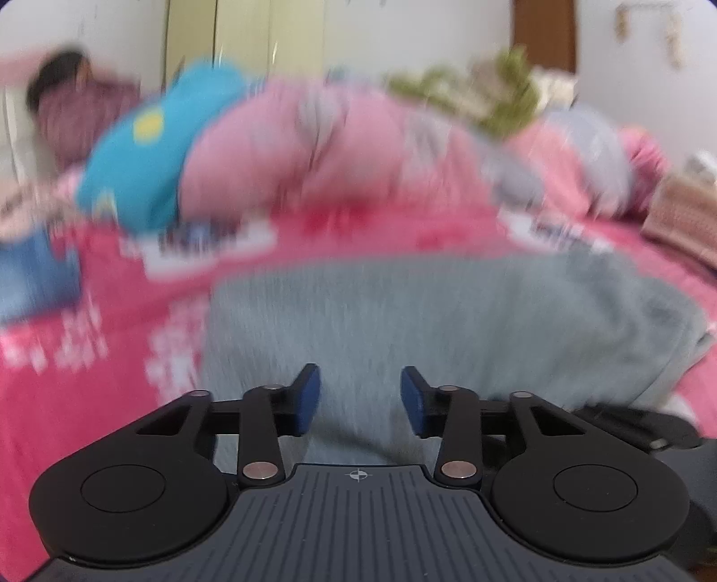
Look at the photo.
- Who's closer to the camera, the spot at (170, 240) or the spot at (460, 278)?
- The spot at (460, 278).
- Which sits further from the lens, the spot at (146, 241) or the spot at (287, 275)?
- The spot at (146, 241).
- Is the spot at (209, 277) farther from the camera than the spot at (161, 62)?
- Nope.
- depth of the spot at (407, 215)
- Approx. 0.547 m.
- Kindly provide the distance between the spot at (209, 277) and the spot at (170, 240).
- Approx. 0.159 m.
